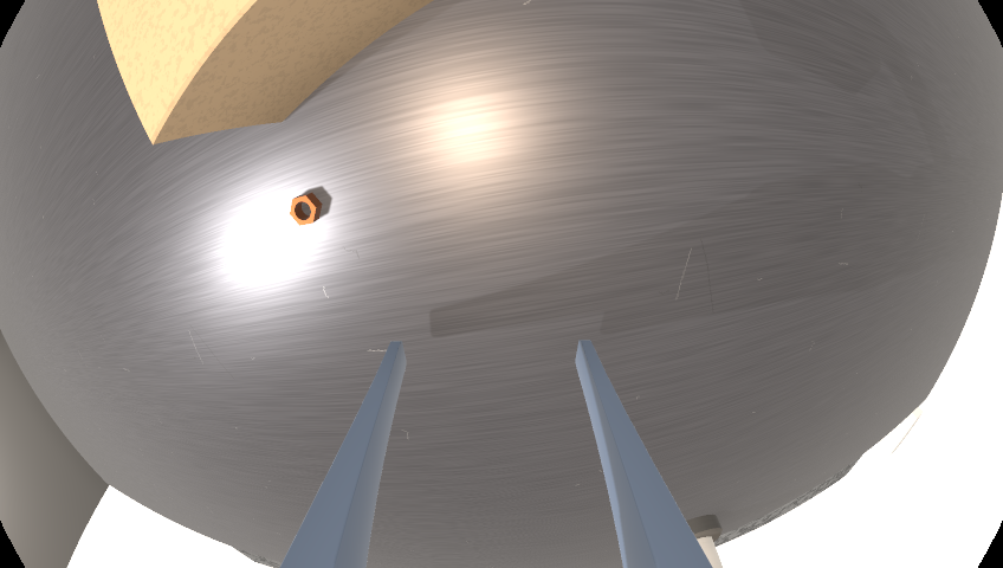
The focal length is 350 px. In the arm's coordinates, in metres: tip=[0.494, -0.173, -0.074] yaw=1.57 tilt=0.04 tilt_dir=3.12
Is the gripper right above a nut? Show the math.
Nut: at (299, 212)
Where the gripper would land: (490, 331)
Gap right in the image ≈ -0.065 m
Gap up in the image ≈ 0.049 m
Image right, in the arm's axes = (cos(yaw), sin(yaw)) = (cos(1.57), sin(1.57)) = (0.001, 1.000)
Image up, in the arm's axes = (-sin(yaw), cos(yaw)) = (-1.000, 0.001)
Move = gap right · image right + gap up · image up = -0.065 · (0.001, 1.000) + 0.049 · (-1.000, 0.001) = (-0.049, -0.065) m
Goal = tip + move = (0.494, -0.173) + (-0.049, -0.065) = (0.445, -0.238) m
Length of the move = √((-0.049)² + (-0.065)²) = 0.081 m
Lined up (within 0.02 m)? 0.081 ≥ 0.02, so no
